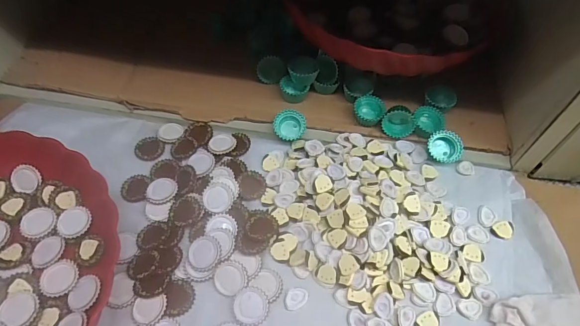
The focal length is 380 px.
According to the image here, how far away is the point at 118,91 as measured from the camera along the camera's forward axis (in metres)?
0.412

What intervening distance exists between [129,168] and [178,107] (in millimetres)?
83

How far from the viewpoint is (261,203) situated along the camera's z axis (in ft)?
1.158

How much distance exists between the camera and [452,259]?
31.5 centimetres

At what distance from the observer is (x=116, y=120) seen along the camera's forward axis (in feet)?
1.314

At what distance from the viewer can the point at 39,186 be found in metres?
0.345

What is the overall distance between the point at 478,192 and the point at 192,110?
298mm

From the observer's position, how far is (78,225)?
0.325 meters

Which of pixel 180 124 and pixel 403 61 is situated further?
pixel 180 124

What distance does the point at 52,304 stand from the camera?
294mm

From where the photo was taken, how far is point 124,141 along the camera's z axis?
38.8cm

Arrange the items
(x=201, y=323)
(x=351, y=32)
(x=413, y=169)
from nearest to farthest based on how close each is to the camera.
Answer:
(x=201, y=323), (x=413, y=169), (x=351, y=32)

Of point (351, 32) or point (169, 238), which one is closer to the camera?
point (169, 238)

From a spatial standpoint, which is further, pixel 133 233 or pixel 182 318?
pixel 133 233

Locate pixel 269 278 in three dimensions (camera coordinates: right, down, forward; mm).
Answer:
(-16, 94, 310)

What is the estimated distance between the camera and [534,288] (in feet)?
1.022

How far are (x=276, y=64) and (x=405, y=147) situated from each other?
0.163 metres

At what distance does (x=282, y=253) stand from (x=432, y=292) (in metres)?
0.124

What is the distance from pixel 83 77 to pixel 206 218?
0.226 metres

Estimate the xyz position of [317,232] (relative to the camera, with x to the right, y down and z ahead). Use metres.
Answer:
(0.024, 0.060, 0.328)

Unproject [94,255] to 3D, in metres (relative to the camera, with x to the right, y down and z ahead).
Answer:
(-0.162, 0.077, 0.315)

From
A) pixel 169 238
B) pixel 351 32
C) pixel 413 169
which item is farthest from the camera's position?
pixel 351 32

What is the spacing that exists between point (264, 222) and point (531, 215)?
23.9 centimetres
